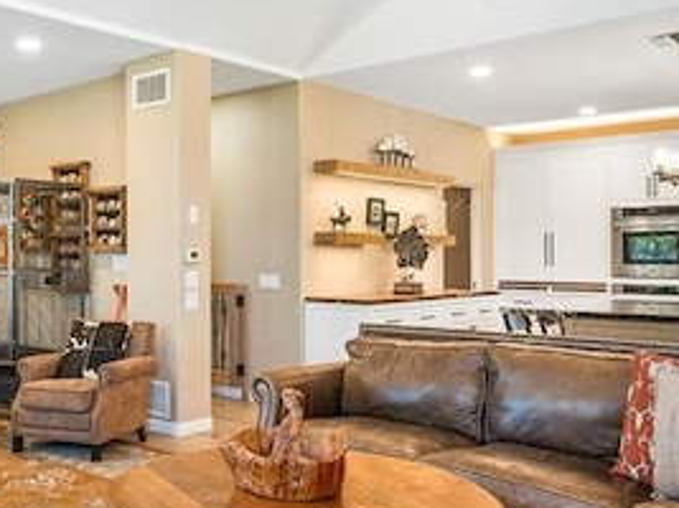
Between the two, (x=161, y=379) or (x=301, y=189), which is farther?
(x=301, y=189)

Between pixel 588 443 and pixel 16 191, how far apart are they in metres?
4.75

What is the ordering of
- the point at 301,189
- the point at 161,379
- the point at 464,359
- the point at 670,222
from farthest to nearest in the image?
the point at 670,222, the point at 301,189, the point at 161,379, the point at 464,359

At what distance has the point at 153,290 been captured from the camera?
563cm

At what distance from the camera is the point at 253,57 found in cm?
616

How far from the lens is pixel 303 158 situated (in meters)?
6.78

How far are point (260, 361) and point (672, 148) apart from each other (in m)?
4.98

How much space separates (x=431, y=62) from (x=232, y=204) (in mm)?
2100

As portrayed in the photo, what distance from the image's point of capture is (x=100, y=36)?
5.20 metres

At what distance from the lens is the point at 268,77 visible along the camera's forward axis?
6.62 metres

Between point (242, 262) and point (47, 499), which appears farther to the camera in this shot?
point (242, 262)

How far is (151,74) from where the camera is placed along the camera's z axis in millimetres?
5717

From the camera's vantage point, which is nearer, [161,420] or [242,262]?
[161,420]

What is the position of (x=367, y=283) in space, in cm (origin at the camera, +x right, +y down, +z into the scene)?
(22, 29, 778)

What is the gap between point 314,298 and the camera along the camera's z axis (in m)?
6.69

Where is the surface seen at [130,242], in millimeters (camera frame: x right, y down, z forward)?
(-1601, -89, 5810)

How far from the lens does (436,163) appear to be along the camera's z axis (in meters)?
9.02

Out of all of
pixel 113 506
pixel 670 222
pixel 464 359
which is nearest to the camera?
pixel 113 506

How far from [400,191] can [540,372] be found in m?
4.78

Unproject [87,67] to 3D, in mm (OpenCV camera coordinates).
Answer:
(-2010, -1501, 6008)

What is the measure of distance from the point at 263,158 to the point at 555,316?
3055mm

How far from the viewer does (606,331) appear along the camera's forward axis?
4732 millimetres

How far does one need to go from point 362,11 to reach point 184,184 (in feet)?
6.41
